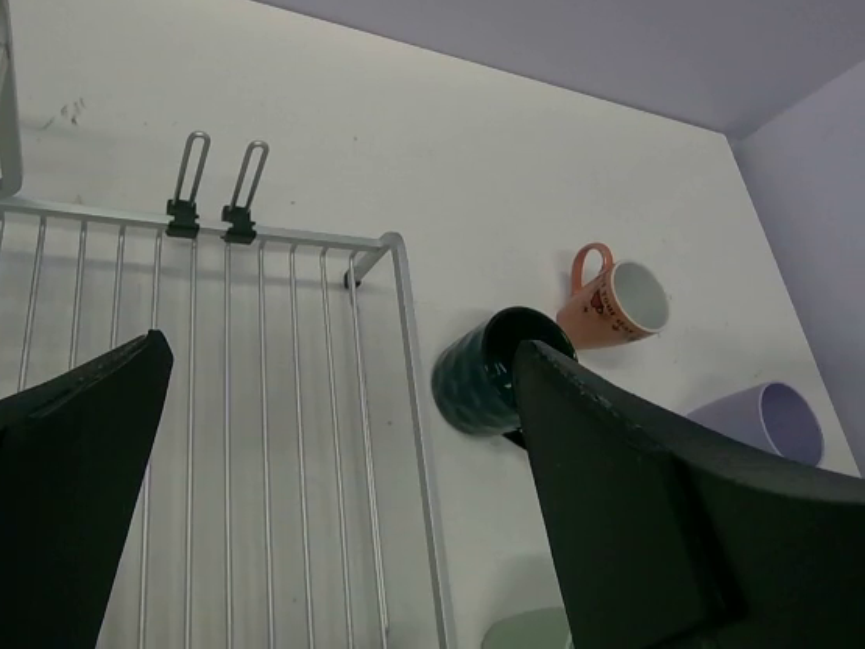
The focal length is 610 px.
**Question:** After spinning the image half a turn, is the mug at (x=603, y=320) on the left-hand side? Answer in JSON.
**Answer:** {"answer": "yes"}

**Question:** If the rack at (x=284, y=528) were shoved to the right across the picture, would it head toward the edge or the middle? Answer in JSON.
**Answer:** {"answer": "the middle"}

**Question:** If this photo were printed as a transparency, would the rack at (x=284, y=528) appear on the right or left when viewed face-up? Answer in JSON.
**Answer:** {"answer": "left"}

**Question:** To set a sponge in the same half of the image as the mug, should the robot put it in the right or left half? Answer in JSON.
**Answer:** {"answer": "right"}

